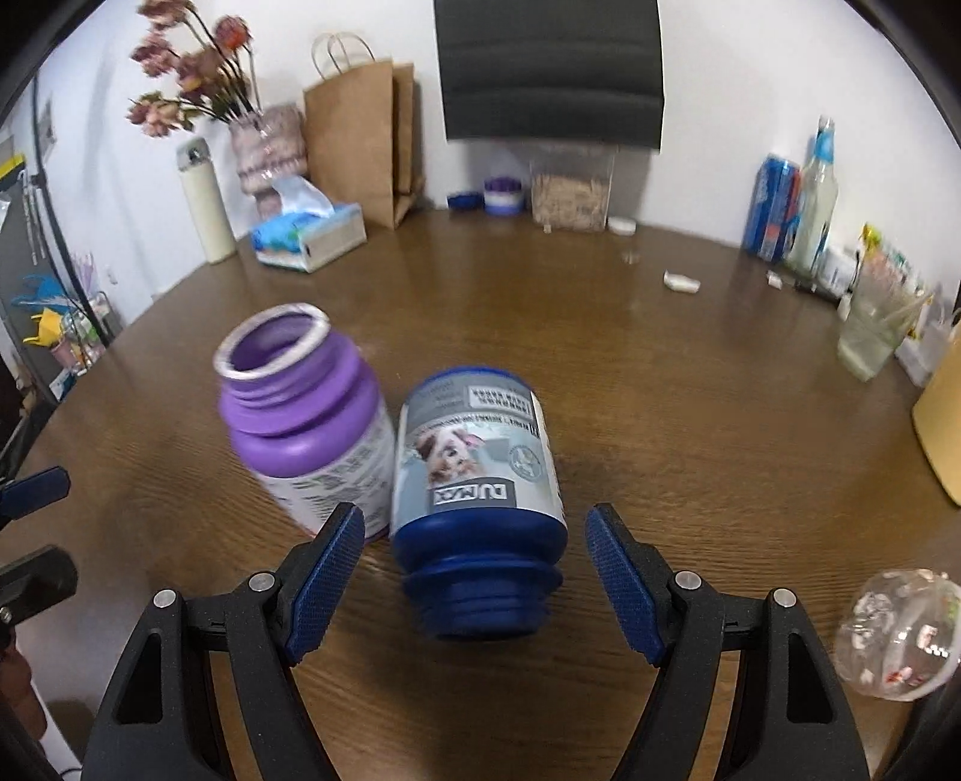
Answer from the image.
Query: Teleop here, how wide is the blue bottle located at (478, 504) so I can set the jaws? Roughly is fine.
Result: 6 cm.
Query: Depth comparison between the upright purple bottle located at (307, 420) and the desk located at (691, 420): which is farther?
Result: The desk.
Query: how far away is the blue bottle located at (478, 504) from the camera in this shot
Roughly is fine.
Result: 11 cm.
